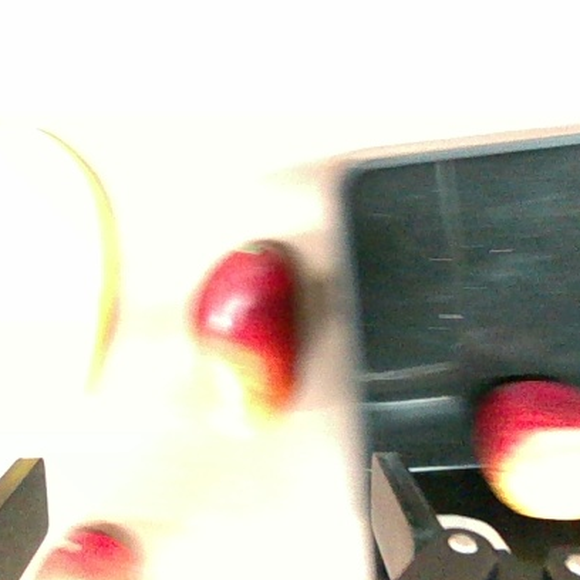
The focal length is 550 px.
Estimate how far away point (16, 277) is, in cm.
35.2
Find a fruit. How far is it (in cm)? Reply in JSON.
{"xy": [98, 559], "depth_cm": 37.9}
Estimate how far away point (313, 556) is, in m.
0.41
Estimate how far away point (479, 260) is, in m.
0.32
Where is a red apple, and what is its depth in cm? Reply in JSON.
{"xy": [557, 458], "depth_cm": 28.9}
